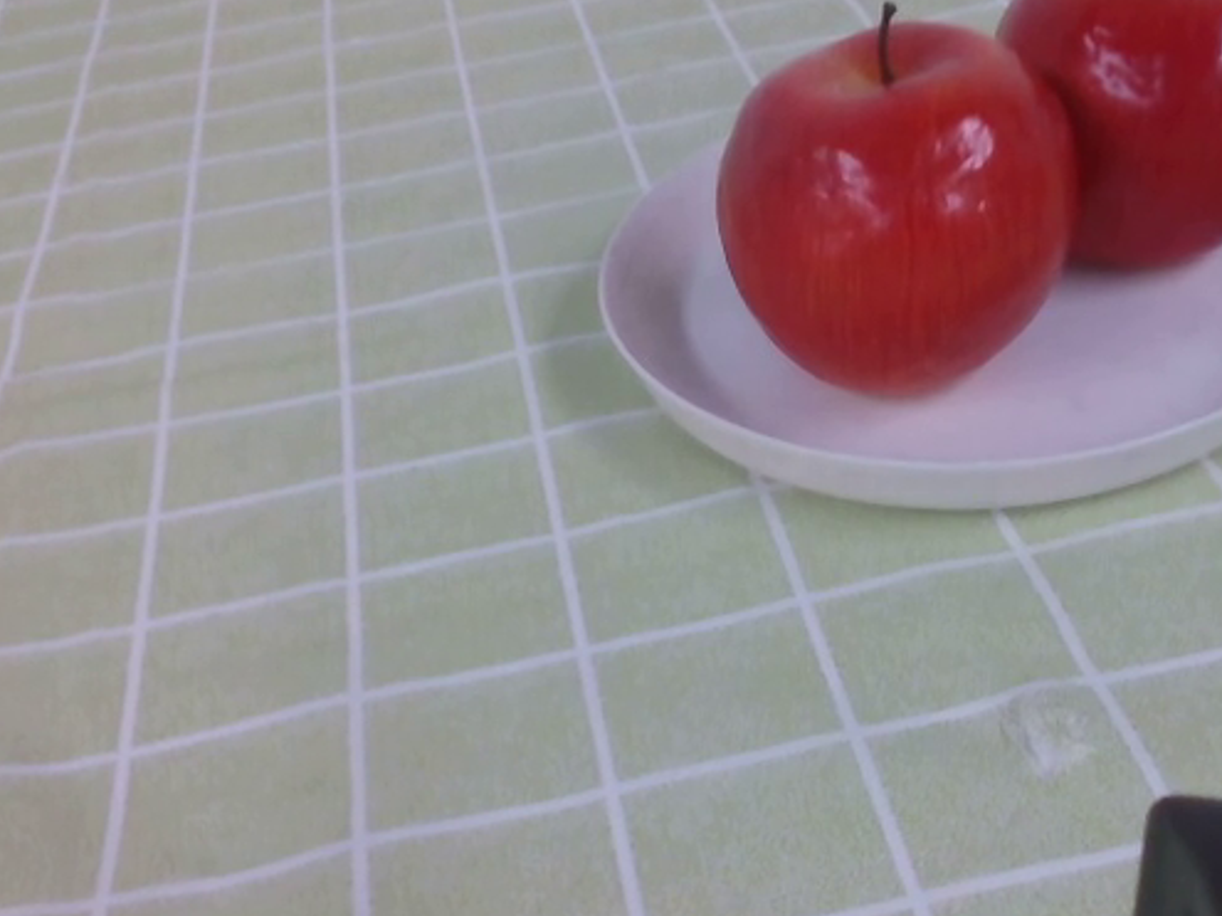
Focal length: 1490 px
If the apple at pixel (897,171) were knocked straight sideways toward the farther of the photo's left and right edges, which edge would it head for, right or left?
(a) left
(b) right
Answer:
(a) left
Hit the apple sideways toward the farthest side edge of the frame. Which way is that, left or right?
(a) right
(b) left
Answer:
(b) left
To make the centring error on the white plate at pixel (1136,374) worse, should the camera be rotated right or left?
(a) left
(b) right
Answer:
(a) left
